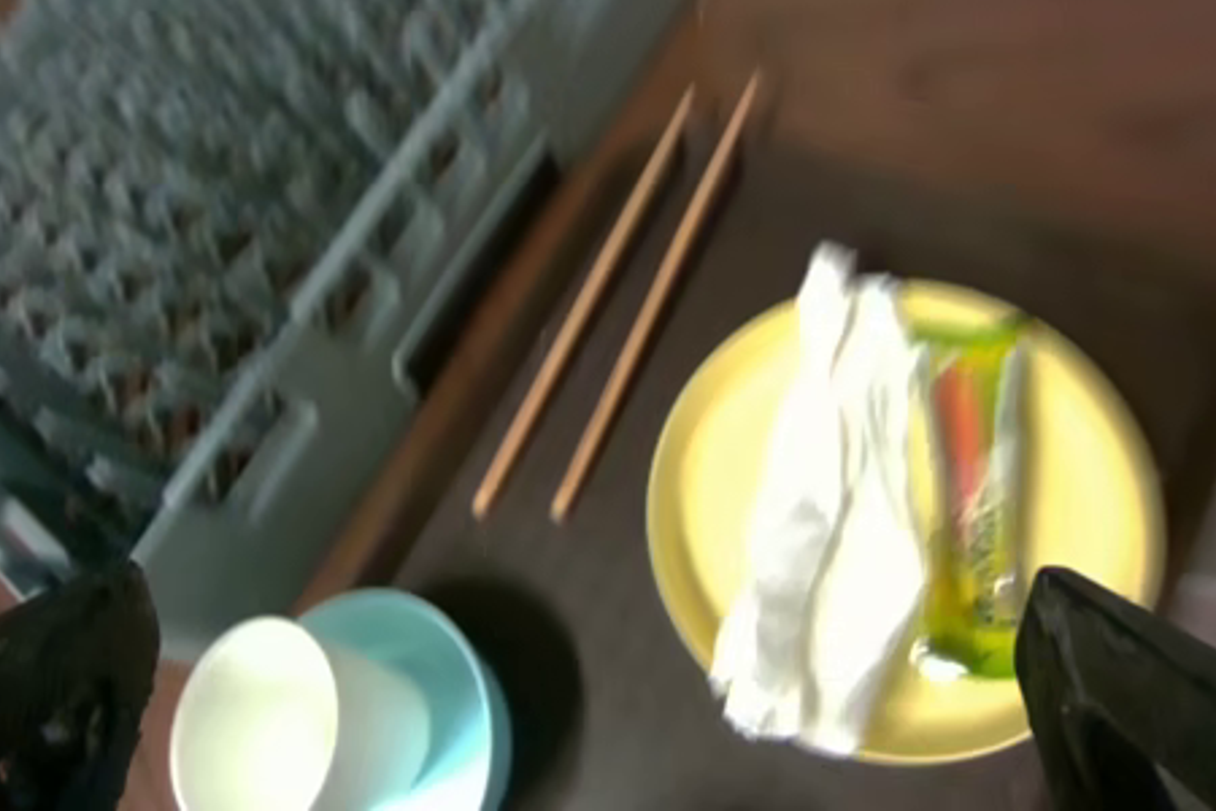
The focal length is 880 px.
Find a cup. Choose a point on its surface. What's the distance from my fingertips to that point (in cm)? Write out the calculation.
Where the fingertips would meet: at (573, 643), depth ≈ 9.5 cm
Cup: at (298, 733), depth ≈ 31.4 cm
Forward = object depth - fingertip depth = 31.4 - 9.5 = 21.9 cm
Right of the fingertips ≈ -10.0 cm
Down from the fingertips ≈ 11.4 cm
Total distance = sqrt(forward^2 + right^2 + down^2) = sqrt(21.9^2 + (-10.0)^2 + 11.4^2) = 26.6 cm
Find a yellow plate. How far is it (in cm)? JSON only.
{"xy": [1090, 509], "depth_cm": 32.2}
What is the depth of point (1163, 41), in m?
0.407
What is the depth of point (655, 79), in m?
0.506
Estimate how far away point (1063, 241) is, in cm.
38.1
